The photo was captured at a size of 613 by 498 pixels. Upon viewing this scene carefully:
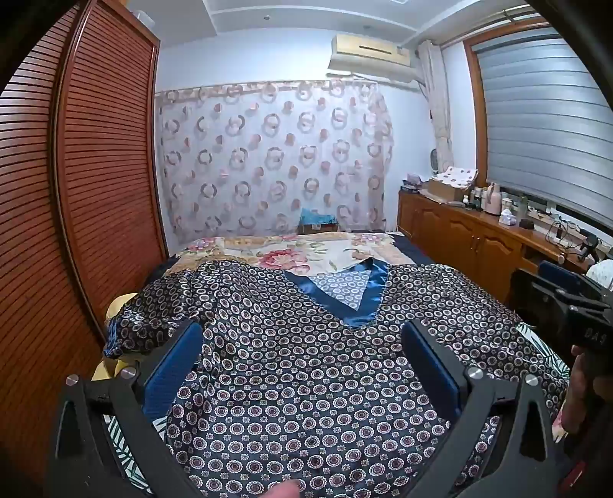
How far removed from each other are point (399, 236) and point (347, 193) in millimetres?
764

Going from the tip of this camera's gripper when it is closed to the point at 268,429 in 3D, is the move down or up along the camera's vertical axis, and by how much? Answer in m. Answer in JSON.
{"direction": "down", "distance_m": 0.142}

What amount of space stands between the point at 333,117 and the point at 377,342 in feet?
6.876

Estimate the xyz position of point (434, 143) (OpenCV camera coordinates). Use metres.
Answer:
(1.427, -1.203, 1.999)

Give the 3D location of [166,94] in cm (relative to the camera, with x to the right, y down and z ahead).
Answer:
(-126.2, -155.0, 158.3)

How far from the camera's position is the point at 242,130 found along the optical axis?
1841 millimetres

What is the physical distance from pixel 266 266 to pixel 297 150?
4.290ft

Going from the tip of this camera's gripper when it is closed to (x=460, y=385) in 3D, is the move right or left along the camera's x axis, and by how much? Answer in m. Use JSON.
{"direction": "right", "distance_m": 0.052}

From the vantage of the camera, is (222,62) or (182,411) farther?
(222,62)

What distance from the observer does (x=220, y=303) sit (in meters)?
0.323

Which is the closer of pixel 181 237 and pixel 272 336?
pixel 272 336

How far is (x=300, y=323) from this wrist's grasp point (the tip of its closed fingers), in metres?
0.245

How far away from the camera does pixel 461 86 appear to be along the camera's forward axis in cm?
133.0

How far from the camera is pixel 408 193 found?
2.028 metres

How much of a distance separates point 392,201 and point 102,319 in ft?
7.967

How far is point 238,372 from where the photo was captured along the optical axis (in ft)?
0.879

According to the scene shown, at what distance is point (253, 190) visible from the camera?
6.755ft

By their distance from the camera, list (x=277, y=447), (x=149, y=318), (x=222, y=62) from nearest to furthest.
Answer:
(x=277, y=447) < (x=149, y=318) < (x=222, y=62)

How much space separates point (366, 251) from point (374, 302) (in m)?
0.932

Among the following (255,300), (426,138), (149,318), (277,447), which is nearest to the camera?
(277,447)

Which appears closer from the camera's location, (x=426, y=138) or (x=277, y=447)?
(x=277, y=447)

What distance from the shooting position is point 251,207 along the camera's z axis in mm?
2114

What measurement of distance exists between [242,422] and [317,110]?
7.307ft

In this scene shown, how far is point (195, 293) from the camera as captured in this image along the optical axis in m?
0.326

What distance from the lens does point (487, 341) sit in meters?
0.262

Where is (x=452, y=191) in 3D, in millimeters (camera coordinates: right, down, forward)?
(1196, -515, 1522)

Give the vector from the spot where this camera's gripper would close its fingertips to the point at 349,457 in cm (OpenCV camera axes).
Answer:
(4.8, 15.4, 3.0)
